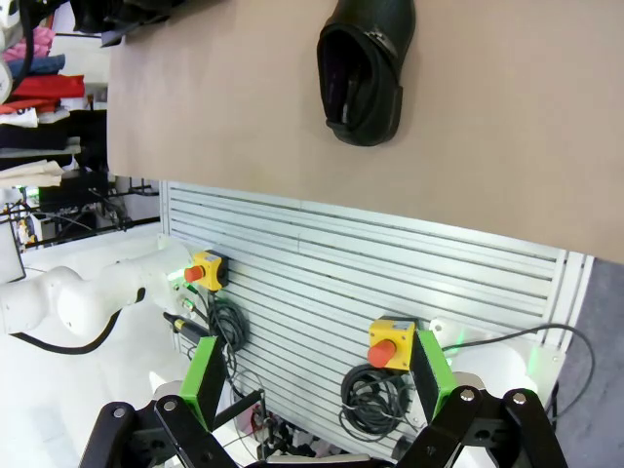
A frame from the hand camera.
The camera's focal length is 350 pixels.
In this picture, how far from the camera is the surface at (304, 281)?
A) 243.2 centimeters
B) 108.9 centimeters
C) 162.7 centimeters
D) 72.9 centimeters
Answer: D) 72.9 centimeters
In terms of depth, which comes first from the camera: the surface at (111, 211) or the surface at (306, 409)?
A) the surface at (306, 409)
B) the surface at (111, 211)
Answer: A) the surface at (306, 409)
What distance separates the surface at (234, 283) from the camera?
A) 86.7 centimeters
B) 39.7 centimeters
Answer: A) 86.7 centimeters
